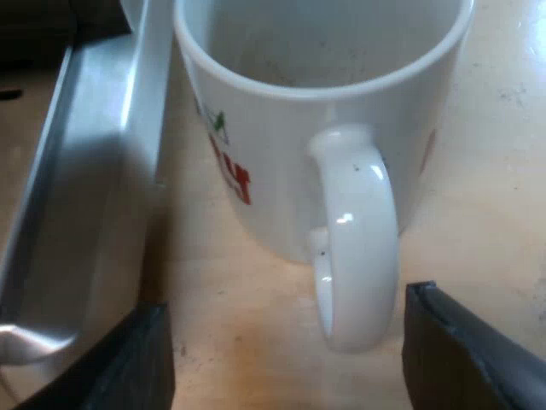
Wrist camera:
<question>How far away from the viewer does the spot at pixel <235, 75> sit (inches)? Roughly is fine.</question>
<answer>Looking through the camera, the spot at pixel <235, 75> is about 5 in away.</answer>
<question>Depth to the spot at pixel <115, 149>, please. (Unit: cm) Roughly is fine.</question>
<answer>The depth of the spot at pixel <115, 149> is 18 cm.</answer>
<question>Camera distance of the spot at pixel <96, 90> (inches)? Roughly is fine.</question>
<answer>Along the camera's viewing axis, the spot at pixel <96, 90> is 7 in out.</answer>
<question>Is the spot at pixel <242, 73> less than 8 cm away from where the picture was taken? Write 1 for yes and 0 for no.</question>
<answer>0</answer>
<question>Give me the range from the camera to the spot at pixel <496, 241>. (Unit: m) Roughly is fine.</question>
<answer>The spot at pixel <496, 241> has a depth from the camera of 0.20 m.</answer>
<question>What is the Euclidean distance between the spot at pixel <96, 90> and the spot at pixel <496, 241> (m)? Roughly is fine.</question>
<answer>The segment joining the spot at pixel <96, 90> and the spot at pixel <496, 241> has a length of 0.16 m.</answer>
